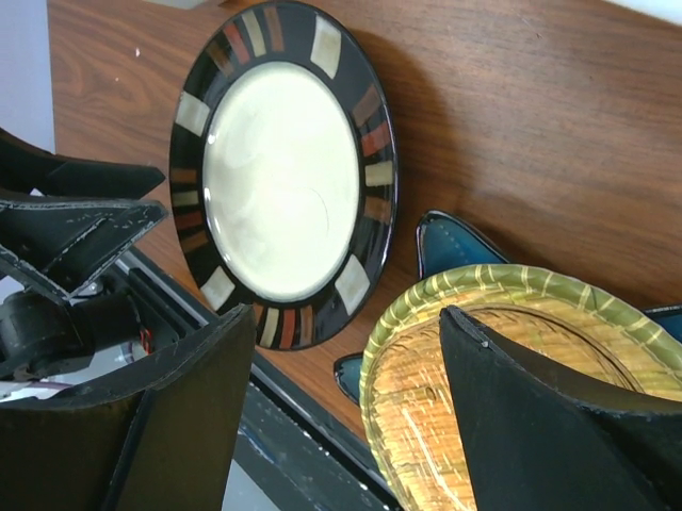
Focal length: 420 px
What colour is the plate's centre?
Creamy white

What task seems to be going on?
A robot gripper seems to be reaching for or handling a woven basket.

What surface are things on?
They are on a brown surface with a wood-grain look.

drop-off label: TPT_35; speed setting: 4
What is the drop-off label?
TPT_35

How far is the spot near (453, 247) from me, looking through this camera? Give it in centimetres.
21.1

